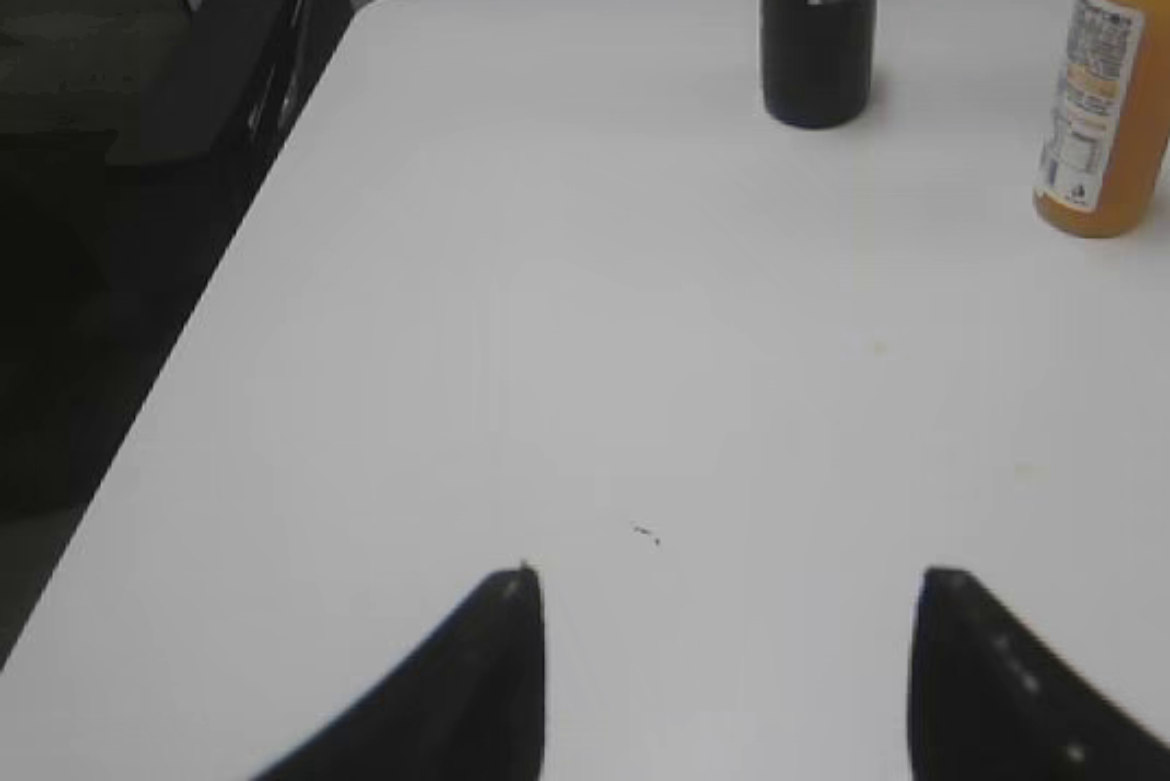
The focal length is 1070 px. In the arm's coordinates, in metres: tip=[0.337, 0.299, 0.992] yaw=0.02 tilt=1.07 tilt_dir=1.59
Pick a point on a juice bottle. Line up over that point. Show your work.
Juice bottle: pixel (1144, 1)
Going straight down, the gripper lands: below the picture
Error right in the picture: about 0.166 m
Error up in the picture: about 0.324 m
Picture right, in the arm's axes = (cos(yaw), sin(yaw)) = (cos(0.02), sin(0.02)) = (1.000, 0.020)
Picture up, in the arm's axes = (-sin(yaw), cos(yaw)) = (-0.020, 1.000)
Move = error right * picture right + error up * picture up = 0.166 * (1.000, 0.020) + 0.324 * (-0.020, 1.000) = (0.160, 0.327) m
New position = tip + move = (0.337, 0.299) + (0.160, 0.327) = (0.497, 0.626) m
Distance to move = sqrt(0.160^2 + 0.327^2) = 0.364 m
Lined up to begin with (within 0.02 m)? 0.364 >= 0.02, so no
